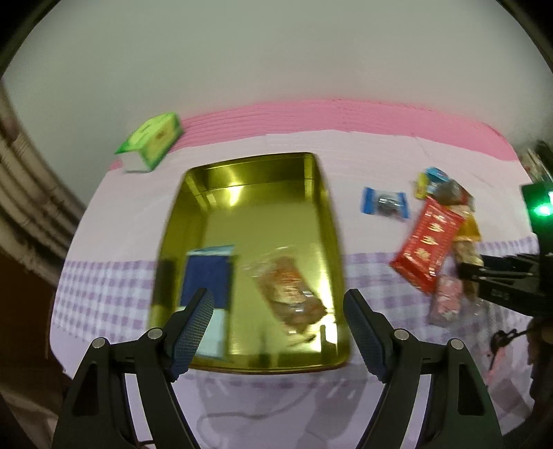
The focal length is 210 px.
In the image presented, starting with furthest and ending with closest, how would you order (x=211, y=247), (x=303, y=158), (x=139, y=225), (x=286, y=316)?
(x=139, y=225), (x=303, y=158), (x=211, y=247), (x=286, y=316)

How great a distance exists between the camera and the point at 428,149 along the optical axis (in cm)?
31.1

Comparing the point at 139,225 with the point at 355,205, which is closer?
the point at 355,205

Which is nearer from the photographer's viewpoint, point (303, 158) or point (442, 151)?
point (303, 158)

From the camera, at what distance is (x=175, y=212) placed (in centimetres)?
23.0

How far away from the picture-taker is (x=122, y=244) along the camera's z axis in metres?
0.267

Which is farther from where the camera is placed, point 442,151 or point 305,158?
point 442,151

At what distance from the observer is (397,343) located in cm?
6.4

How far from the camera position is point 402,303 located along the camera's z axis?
18.5cm

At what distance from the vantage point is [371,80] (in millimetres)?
363

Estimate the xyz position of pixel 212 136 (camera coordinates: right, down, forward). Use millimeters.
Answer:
(-130, -196, 386)

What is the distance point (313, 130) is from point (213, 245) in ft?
0.902

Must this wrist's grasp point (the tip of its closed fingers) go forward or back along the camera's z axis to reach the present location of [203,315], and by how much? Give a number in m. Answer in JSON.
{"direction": "back", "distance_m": 0.036}

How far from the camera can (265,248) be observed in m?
0.239

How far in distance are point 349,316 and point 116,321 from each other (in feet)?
0.909

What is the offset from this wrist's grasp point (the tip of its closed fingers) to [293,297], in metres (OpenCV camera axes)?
(0.016, 0.023, 0.055)

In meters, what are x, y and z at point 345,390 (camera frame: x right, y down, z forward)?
(0.062, 0.144, 0.148)

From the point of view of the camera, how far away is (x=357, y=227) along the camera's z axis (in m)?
0.240

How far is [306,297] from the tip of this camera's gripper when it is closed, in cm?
6.3

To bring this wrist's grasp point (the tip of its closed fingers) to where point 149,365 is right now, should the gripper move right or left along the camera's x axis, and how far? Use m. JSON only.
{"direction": "left", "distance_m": 0.043}

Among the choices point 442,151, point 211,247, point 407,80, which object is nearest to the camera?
point 211,247

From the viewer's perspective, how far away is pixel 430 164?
28.8 centimetres

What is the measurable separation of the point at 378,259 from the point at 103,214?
0.467 m

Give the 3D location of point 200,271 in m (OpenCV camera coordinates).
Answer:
(-0.081, 0.041, 0.214)

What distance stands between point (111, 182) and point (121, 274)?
0.268m

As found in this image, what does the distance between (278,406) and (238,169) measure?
276 millimetres

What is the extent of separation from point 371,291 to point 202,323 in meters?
0.171
